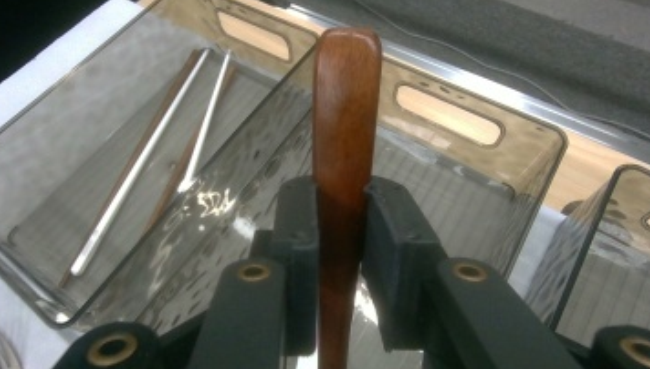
The surface at <618, 73> lies at roughly 1.217m from the camera.
The surface at <331, 315> lies at roughly 0.095m from the camera.
The surface at <431, 274> lies at roughly 0.071m from the camera.
The surface at <340, 315> lies at roughly 0.095m from the camera.
